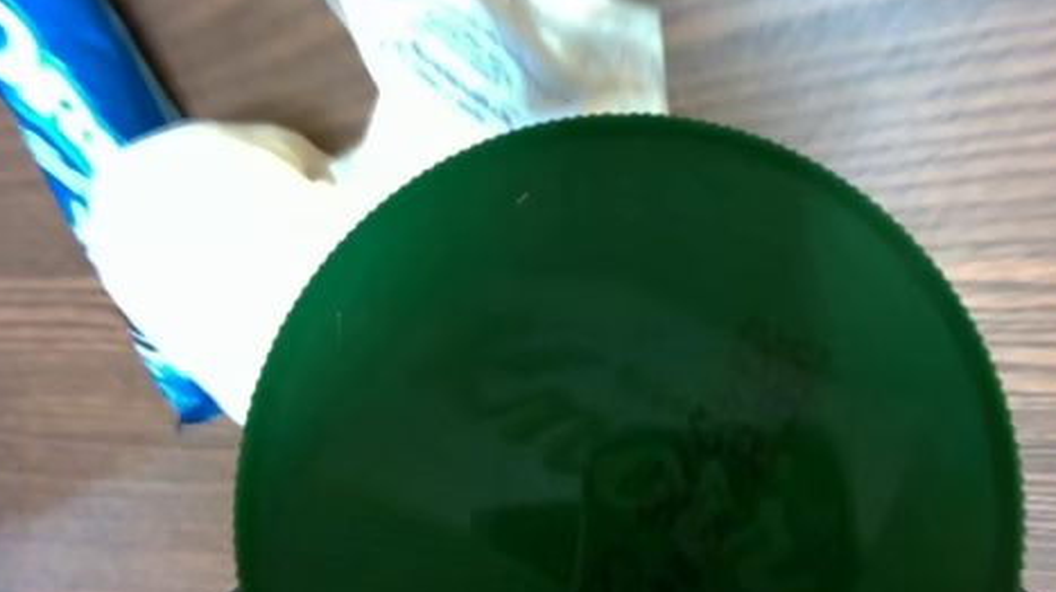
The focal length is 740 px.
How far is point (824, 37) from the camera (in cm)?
23.6
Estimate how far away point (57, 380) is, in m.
0.315
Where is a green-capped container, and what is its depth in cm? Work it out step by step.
Position in the image: (627, 471)
Edges: (254, 406), (1002, 406)
Span in pixels = 1002 - 254 = 748 px
Real span: about 6.5 cm
Depth = focal length * real span / span in pixels = 740 * 6.5 / 748 = 6.4 cm
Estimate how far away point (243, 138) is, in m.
0.222
